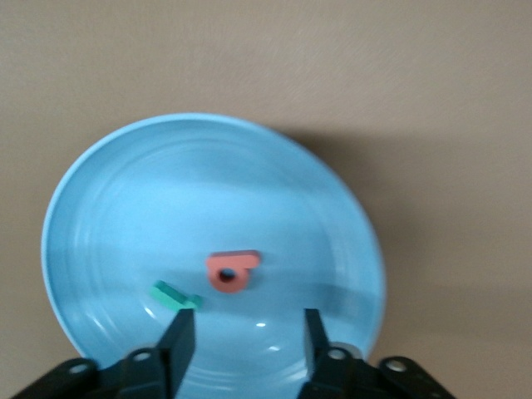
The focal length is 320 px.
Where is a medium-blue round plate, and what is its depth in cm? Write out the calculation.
Pixel: (100, 182)
Edge pixels: (41, 256), (380, 256)
Size in the image = 380 − 41 = 339 px
Physical size ≈ 19.0 cm
Distance = focal length × physical size ÷ size in the image = 320 × 19.0 ÷ 339 = 17.9 cm
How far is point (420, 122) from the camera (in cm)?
16.9
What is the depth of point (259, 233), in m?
0.185
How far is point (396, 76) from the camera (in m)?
0.164
